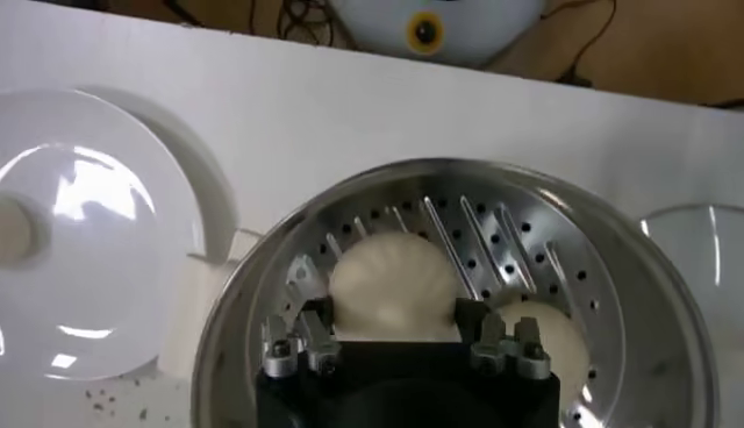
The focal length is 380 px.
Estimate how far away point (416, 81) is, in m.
0.40
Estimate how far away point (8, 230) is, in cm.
41.0
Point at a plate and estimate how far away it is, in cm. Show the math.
Location: (91, 175)
Edges: (101, 100), (101, 377)
Span in the image = 377 - 100 = 277 px
Physical span ~ 30.8 cm
Distance from the camera = focal length * physical span / span in the image = 380 * 30.8 / 277 = 42.3 cm
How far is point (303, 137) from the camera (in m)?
0.41
